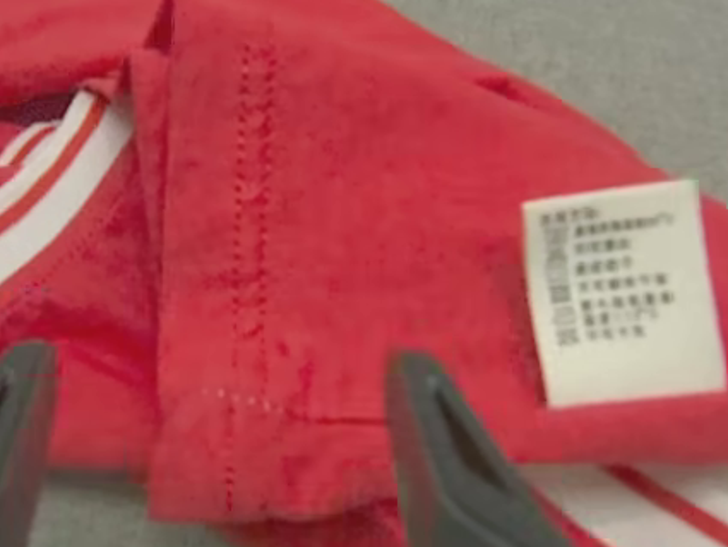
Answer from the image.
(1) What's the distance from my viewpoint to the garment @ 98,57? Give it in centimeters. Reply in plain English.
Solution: Around 19.1cm.
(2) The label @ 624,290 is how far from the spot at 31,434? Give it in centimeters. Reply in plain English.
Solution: It comes to 8.8cm.
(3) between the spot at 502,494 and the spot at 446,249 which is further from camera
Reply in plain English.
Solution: Looks like the spot at 446,249.
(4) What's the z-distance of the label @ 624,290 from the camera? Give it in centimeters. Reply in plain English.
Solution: Close to 13.2cm.
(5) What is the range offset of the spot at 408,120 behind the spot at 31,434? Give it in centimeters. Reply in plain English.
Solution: That's about 6.0cm.
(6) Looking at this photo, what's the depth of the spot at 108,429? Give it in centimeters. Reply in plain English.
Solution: Looks like 14.2cm.
